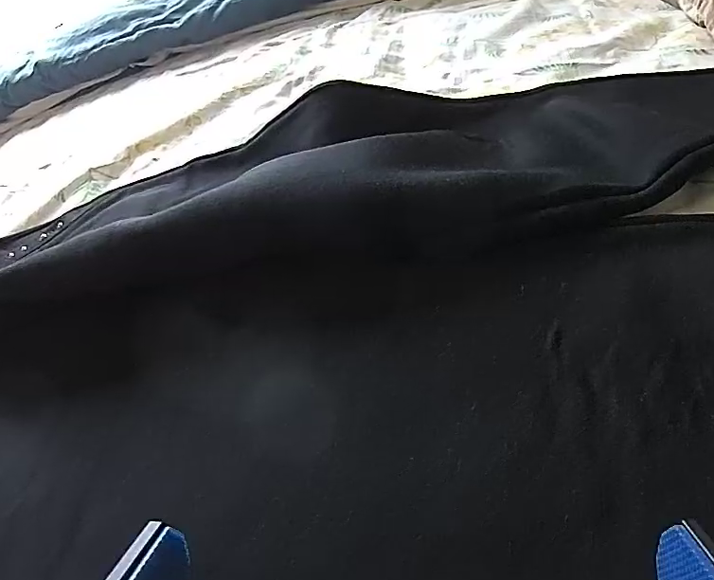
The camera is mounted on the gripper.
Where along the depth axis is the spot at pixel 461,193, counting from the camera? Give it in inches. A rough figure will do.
Approximately 9 in.
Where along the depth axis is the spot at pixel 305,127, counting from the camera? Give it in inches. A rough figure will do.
Approximately 13 in.
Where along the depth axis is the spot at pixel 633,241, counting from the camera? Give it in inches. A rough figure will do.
Approximately 8 in.
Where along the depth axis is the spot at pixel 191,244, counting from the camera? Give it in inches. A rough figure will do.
Approximately 10 in.
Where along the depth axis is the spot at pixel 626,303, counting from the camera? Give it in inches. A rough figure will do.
Approximately 7 in.
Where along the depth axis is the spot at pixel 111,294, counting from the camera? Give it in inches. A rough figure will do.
Approximately 10 in.
